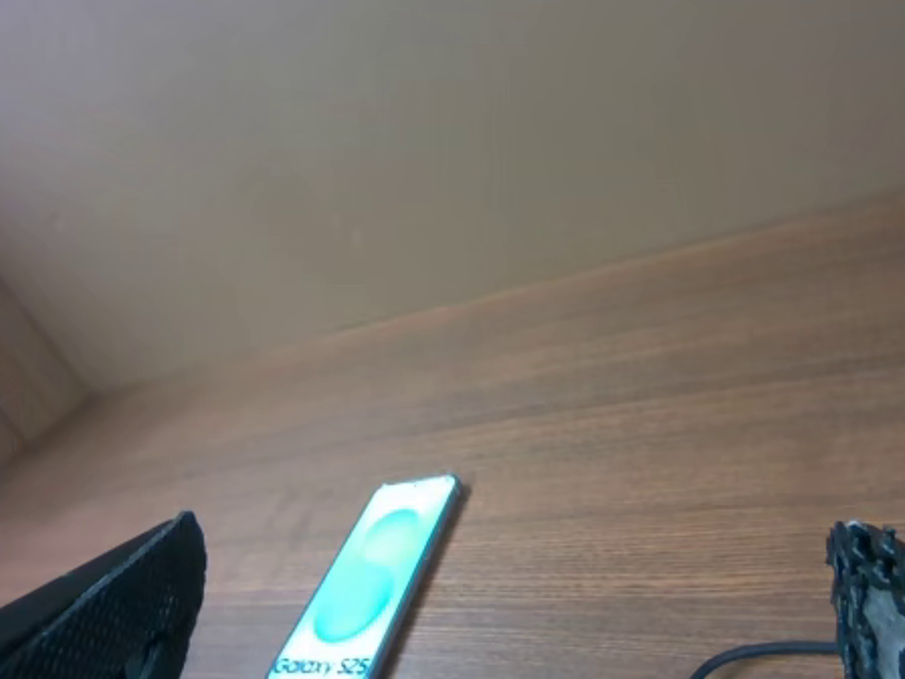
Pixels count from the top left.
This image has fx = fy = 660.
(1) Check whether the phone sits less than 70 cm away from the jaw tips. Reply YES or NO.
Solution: YES
